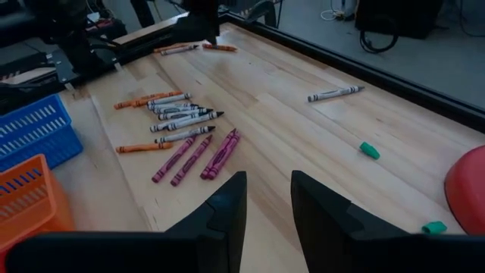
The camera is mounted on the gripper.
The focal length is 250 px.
**Someone wants to drag the orange basket @ (34,205) to the grey-white crayon @ (322,95). Do they drag it right or left in the picture?**
right

**Seen from the wrist camera, is moving the magenta crayon @ (229,136) toward the orange basket @ (34,205) a move to the right or to the left?**
left

**Considering only up and down in the image, which one takes the gripper toward the orange basket @ (34,205)?**
down

**If you start at the orange basket @ (34,205) and move toward the magenta crayon @ (229,136) in the picture, do you go down or up?**
up

